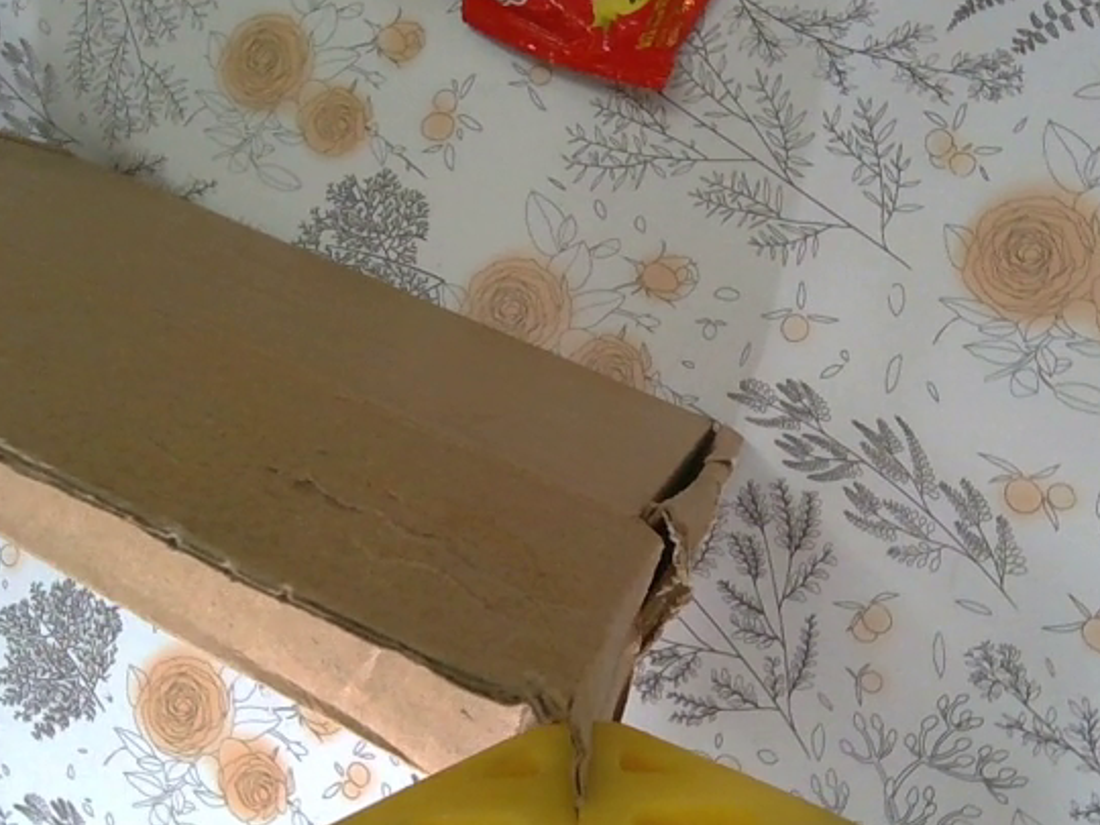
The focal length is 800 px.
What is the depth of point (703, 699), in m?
0.265
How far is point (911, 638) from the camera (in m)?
0.254
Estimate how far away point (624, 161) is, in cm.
28.3
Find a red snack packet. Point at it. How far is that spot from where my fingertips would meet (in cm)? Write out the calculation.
Where the fingertips would meet: at (576, 764), depth ≈ 9.3 cm
Red snack packet: at (612, 25), depth ≈ 27.5 cm
Ahead = object depth - fingertip depth = 27.5 - 9.3 = 18.2 cm
Right of the fingertips ≈ 1.5 cm
Down from the fingertips ≈ -18.8 cm
Distance = sqrt(ahead^2 + right^2 + down^2) = sqrt(18.2^2 + 1.5^2 + (-18.8)^2) = 26.2 cm
